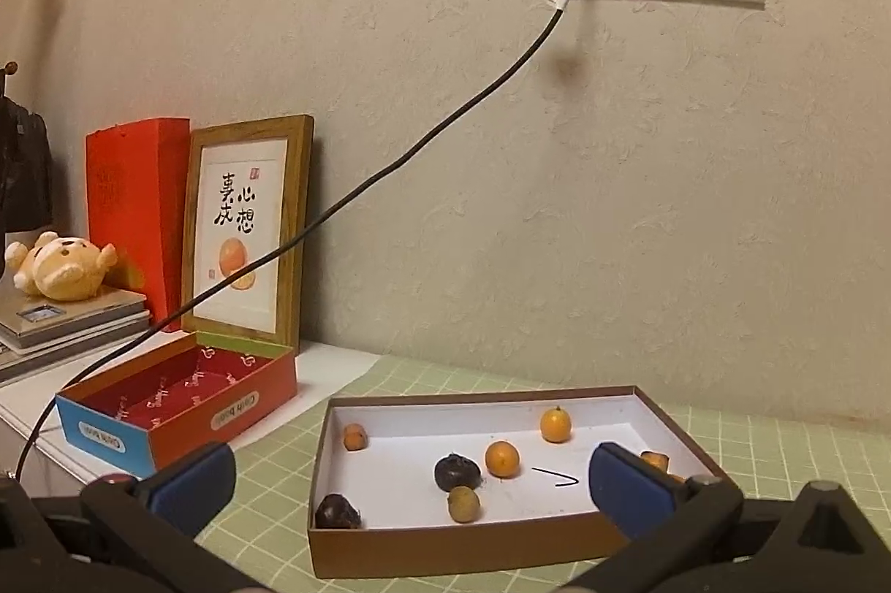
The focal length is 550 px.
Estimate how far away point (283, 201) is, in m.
0.748
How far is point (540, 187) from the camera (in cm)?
64.6
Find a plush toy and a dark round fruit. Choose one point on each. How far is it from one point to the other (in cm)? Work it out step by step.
Plush toy: at (61, 269), depth ≈ 77.4 cm
Dark round fruit: at (455, 469), depth ≈ 45.4 cm
Offset in the image plane ≈ 66.5 cm
Depth offset = 77.4 - 45.4 = 32.0 cm
Distance = √(offset in the image plane² + depth offset²) = √(66.5² + 32.0²) = 73.8 cm
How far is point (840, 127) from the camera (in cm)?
45.5
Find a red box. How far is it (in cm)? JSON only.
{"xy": [137, 163], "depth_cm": 81.9}
